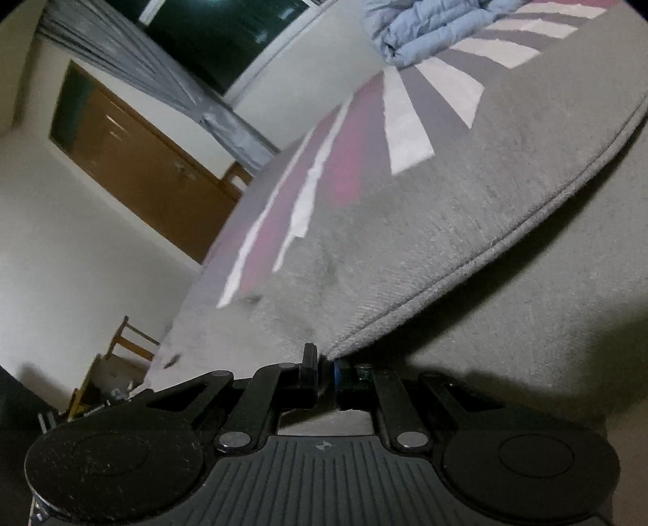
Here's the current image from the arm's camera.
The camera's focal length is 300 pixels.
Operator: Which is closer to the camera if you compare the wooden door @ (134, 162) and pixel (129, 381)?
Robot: pixel (129, 381)
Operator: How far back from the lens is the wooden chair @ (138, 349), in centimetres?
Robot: approx. 164 centimetres
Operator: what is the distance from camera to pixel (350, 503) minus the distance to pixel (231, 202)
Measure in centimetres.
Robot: approx. -198 centimetres
